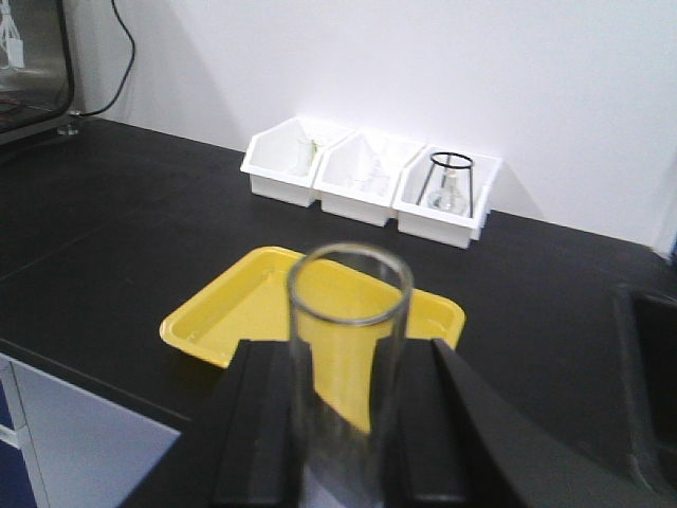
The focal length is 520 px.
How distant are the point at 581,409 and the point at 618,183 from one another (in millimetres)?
554

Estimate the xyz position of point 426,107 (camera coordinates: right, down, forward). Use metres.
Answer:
(0.186, -0.269, 1.091)

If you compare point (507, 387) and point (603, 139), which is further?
point (603, 139)

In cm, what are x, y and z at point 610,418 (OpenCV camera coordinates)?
(31.5, 21.1, 60.8)

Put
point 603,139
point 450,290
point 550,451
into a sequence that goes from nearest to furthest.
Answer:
point 550,451, point 450,290, point 603,139

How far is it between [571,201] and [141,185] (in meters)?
0.874

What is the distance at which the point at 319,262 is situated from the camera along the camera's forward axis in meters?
0.114

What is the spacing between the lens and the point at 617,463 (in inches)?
21.70

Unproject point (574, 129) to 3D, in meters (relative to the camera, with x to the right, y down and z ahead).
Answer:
(0.450, -0.203, 0.999)

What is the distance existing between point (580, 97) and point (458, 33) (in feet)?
0.844

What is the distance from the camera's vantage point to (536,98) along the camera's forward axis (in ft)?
3.291

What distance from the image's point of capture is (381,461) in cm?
10.0

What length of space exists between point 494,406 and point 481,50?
102.3cm

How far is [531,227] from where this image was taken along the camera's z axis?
41.64 inches

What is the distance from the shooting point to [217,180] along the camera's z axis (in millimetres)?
1135

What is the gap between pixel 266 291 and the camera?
775 millimetres

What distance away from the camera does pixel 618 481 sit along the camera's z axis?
2.80 inches

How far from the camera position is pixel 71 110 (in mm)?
1320

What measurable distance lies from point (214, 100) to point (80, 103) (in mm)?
427

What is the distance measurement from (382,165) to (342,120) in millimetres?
137

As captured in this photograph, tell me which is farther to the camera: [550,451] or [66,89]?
[66,89]

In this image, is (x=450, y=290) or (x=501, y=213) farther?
(x=501, y=213)

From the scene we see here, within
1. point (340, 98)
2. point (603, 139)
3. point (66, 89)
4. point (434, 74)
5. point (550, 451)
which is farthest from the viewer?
point (66, 89)
